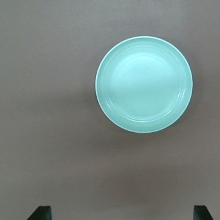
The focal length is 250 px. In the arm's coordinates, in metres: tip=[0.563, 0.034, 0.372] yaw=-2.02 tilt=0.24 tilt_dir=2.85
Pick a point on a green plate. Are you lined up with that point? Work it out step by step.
Green plate: pixel (143, 85)
Where the gripper would land: (126, 92)
Gap right in the picture ≈ 0.036 m
Gap up in the picture ≈ 0.014 m
Picture right, in the arm's axes = (cos(yaw), sin(yaw)) = (cos(-2.02), sin(-2.02)) = (-0.434, -0.901)
Picture up, in the arm's axes = (-sin(yaw), cos(yaw)) = (0.901, -0.434)
Move = gap right · picture right + gap up · picture up = 0.036 · (-0.434, -0.901) + 0.014 · (0.901, -0.434) = (-0.003, -0.039) m
Target = tip + move = (0.563, 0.034) + (-0.003, -0.039) = (0.560, -0.005) m
Distance to move = √((-0.003)² + (-0.039)²) = 0.039 m
Lined up (within 0.02 m)? 0.039 ≥ 0.02, so no
